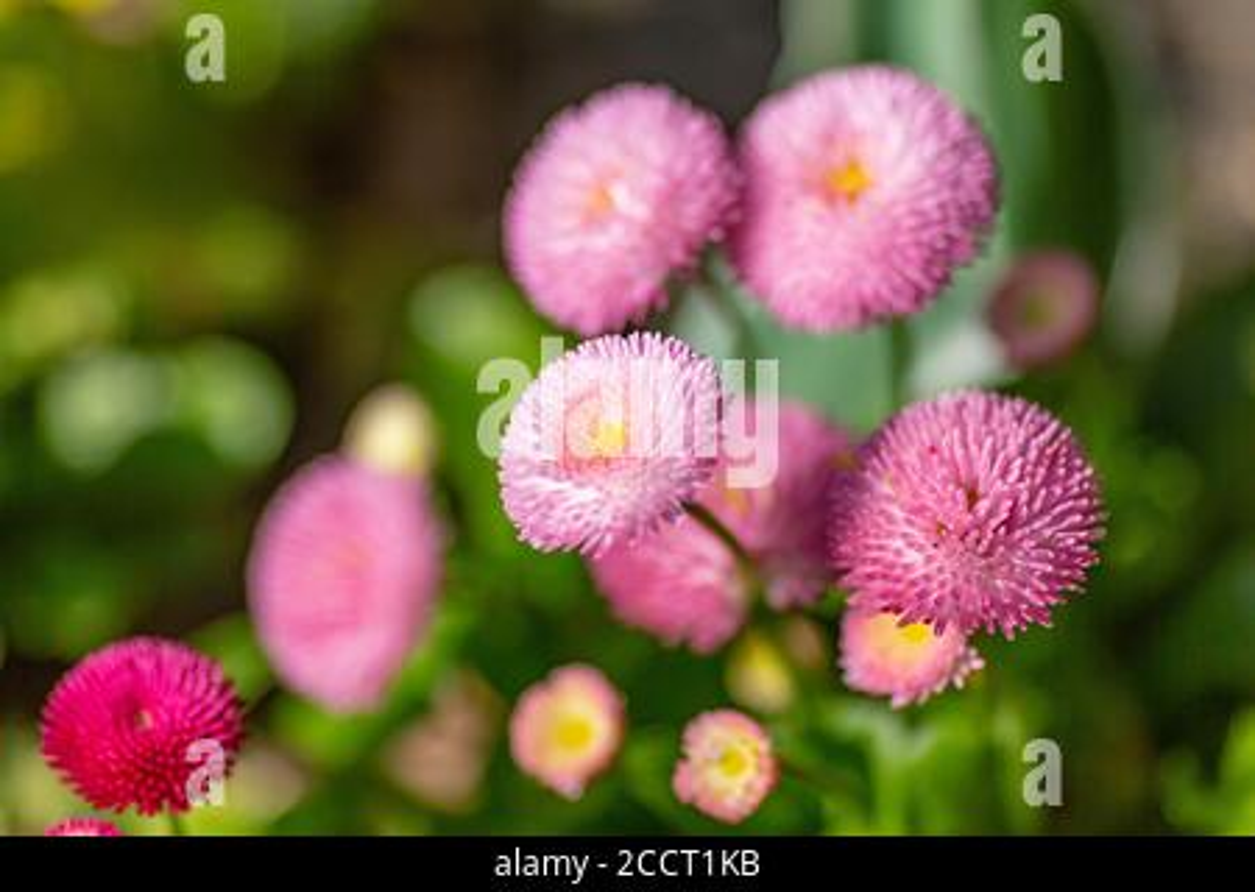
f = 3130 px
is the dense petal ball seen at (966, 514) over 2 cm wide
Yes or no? yes
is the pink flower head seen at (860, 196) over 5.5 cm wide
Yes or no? no
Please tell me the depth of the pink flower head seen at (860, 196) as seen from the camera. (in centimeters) 44.9 cm
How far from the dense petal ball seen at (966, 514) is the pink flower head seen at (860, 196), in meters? 0.065 m
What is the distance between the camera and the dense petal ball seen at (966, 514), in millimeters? 402 mm
